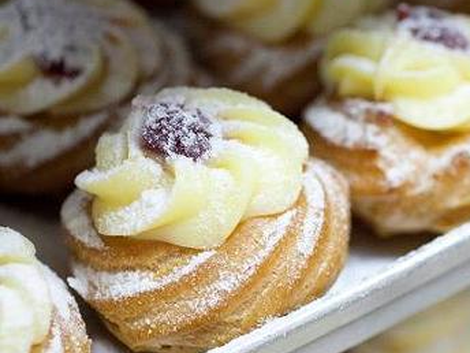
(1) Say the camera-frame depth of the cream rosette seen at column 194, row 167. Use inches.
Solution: Maybe 18.0 in.
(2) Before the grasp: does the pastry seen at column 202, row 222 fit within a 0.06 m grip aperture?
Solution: Nope.
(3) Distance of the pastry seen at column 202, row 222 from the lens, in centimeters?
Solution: 45.5 cm from the camera.
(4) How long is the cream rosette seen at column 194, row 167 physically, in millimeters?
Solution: That's around 65 mm.
